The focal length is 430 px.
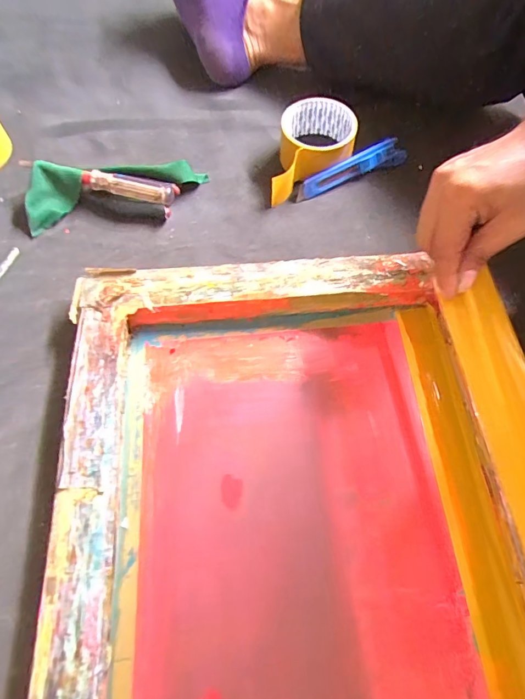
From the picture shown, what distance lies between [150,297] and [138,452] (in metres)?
0.140

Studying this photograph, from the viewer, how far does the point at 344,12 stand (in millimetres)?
502

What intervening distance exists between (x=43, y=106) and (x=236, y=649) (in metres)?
0.631

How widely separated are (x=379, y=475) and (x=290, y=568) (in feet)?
0.347

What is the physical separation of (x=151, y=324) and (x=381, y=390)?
227 millimetres

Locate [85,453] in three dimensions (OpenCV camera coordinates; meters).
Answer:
(-0.139, 0.082, 0.340)

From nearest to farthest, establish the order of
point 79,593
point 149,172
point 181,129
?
point 79,593
point 149,172
point 181,129

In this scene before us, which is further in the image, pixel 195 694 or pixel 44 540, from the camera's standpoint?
pixel 44 540

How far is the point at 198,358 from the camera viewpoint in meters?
0.409

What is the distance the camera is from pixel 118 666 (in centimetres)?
30.5

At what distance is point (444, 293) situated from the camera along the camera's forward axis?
36.1 centimetres

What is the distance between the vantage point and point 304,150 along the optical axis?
454 mm

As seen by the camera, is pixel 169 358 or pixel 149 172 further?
pixel 149 172

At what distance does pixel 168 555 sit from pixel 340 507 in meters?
0.144

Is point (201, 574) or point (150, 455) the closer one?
point (201, 574)

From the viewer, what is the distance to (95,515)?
1.050 ft

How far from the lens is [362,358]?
41.0cm

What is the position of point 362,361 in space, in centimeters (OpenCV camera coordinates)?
(9.5, 1.2, 40.8)

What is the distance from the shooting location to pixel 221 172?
491mm

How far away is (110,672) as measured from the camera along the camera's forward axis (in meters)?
0.296

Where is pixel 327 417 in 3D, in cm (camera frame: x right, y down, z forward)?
(5.9, 6.2, 38.8)

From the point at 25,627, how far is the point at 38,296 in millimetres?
291

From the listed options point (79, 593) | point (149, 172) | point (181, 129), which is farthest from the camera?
point (181, 129)
